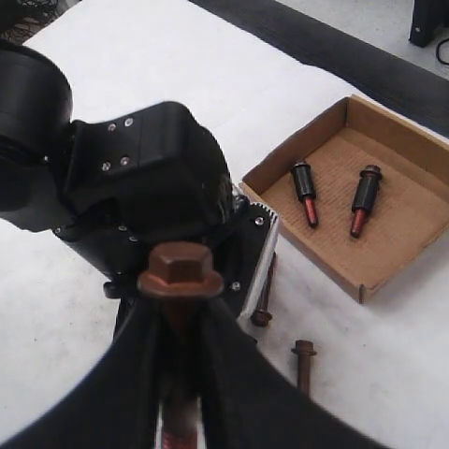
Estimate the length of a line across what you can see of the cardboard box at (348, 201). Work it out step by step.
Physical size ≈ 15.9 cm
Opposite edges: (296, 247), (426, 133)
Apparent size = √((426 - 296)² + (247 - 133)²) = 173 px
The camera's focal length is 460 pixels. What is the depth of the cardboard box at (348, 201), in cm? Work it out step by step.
Depth = focal length · physical size / apparent size = 460 · 15.9 / 173 = 42.3 cm
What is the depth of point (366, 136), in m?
0.487
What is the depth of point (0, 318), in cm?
49.9
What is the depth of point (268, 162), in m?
0.466
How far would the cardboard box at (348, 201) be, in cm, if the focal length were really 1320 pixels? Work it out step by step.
Depth = focal length · physical size / apparent size = 1320 · 15.9 / 173 = 121.3 cm
